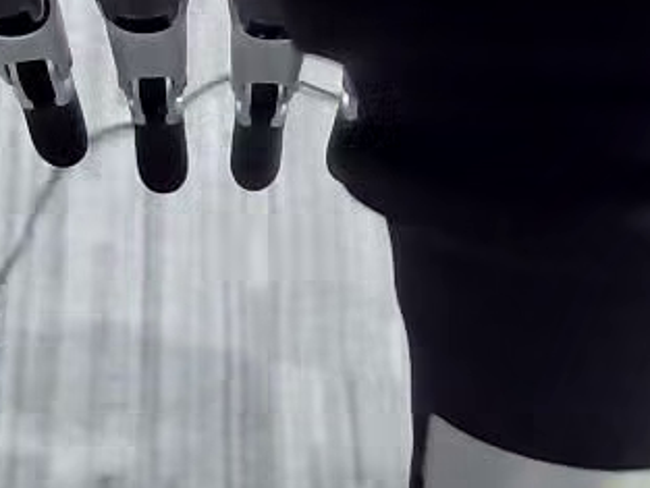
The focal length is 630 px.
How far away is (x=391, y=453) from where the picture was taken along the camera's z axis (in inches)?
31.32

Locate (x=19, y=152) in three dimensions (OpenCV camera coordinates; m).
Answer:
(-0.322, -0.096, 0.643)

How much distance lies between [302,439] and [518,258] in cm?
69.3

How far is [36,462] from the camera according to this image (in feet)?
1.842

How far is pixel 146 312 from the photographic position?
66.9 cm

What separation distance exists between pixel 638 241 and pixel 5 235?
645mm

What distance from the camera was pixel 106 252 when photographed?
2.183 feet

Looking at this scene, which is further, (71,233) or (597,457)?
(71,233)

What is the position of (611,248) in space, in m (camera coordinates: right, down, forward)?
(0.032, 0.001, 0.073)

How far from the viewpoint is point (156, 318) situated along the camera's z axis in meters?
0.675

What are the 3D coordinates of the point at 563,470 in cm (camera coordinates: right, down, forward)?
(3.7, 3.5, 9.9)

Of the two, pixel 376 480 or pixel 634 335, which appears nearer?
pixel 634 335

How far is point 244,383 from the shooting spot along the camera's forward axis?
27.94 inches

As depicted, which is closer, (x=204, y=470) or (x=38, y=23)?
(x=38, y=23)

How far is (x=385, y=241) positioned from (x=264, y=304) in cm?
23.1

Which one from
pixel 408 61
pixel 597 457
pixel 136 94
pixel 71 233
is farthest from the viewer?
pixel 71 233

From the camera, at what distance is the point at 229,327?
2.366ft

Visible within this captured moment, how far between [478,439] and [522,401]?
1.3 cm

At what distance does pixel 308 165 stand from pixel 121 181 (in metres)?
0.271

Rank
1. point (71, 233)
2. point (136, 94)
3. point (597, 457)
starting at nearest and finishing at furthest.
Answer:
point (597, 457)
point (136, 94)
point (71, 233)

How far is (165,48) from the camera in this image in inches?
5.49

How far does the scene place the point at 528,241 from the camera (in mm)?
64

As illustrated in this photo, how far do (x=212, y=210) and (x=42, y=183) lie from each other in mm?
197
